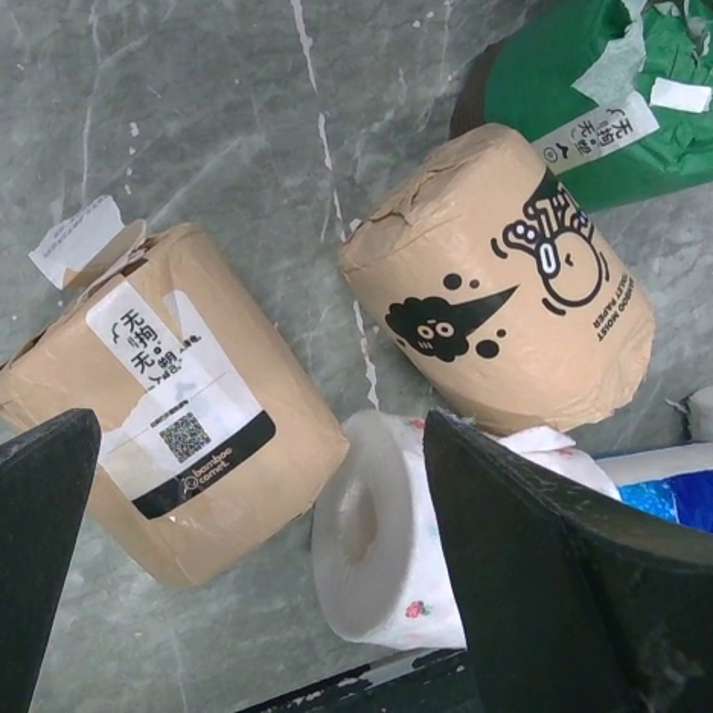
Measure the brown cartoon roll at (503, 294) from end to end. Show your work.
True size: about 14.2 cm
Edge pixels: (408, 179), (604, 417)
Size in pixels = sqrt((604 - 408)^2 + (417 - 179)^2) = 308 px
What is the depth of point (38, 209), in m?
0.29
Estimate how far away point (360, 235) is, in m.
0.28
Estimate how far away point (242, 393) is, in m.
0.23
